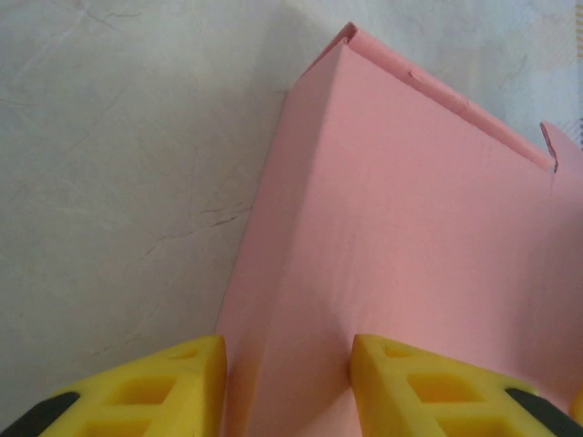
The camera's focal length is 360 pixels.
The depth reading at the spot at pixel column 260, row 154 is 131 mm.
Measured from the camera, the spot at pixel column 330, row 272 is 91 mm away.
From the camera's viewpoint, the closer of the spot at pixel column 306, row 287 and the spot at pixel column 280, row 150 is the spot at pixel column 306, row 287.
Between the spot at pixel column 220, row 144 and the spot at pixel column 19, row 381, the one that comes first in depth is the spot at pixel column 19, row 381.
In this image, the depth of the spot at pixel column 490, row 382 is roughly 65 mm.
